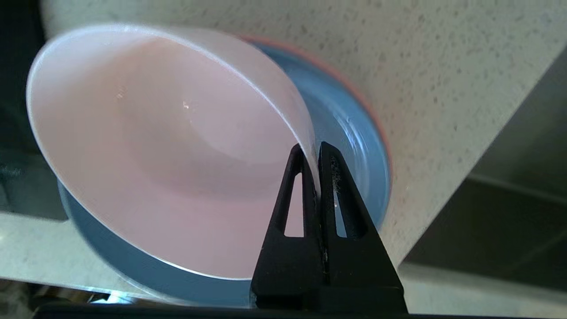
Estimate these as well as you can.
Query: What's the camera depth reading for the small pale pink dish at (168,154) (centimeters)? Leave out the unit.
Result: 19.5
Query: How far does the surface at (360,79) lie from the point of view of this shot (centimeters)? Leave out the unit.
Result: 17.9
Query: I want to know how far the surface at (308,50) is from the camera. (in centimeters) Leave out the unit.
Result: 16.8
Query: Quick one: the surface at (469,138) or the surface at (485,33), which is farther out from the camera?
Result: surface at (469,138)
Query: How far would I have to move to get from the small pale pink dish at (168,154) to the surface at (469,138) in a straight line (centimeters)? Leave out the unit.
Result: 21.3
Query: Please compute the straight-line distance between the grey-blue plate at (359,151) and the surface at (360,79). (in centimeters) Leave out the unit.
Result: 4.5
